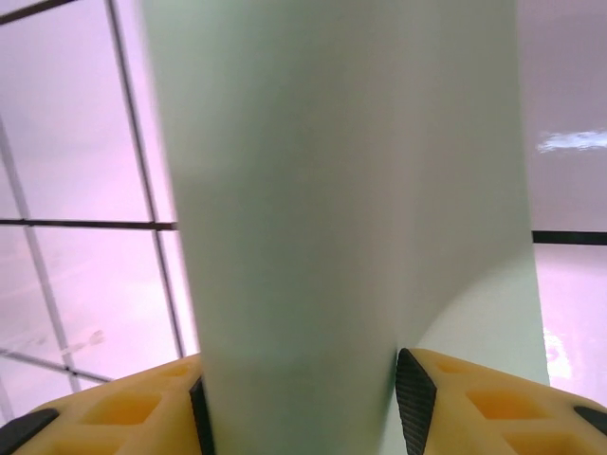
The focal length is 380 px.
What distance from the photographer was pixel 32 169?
199 mm

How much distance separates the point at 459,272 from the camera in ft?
0.323

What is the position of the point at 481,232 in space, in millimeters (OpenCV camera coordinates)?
(45, 0, 95)

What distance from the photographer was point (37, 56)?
0.174 meters

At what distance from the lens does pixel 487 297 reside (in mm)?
100

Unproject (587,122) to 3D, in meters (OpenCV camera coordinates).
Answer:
(0.077, -0.029, 0.100)

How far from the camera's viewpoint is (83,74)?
0.166 m

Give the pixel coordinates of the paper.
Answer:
(332, 191)

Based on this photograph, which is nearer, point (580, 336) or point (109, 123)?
point (580, 336)

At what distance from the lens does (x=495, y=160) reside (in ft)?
0.295

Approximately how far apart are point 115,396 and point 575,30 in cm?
13.7

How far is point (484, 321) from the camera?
0.102 meters

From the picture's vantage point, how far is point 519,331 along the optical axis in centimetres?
10.2

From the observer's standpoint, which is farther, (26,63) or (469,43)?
(26,63)

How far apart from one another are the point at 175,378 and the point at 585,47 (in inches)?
4.98

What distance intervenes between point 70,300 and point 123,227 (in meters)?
0.074

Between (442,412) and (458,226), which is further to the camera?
(458,226)

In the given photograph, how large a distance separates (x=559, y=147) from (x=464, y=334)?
59mm
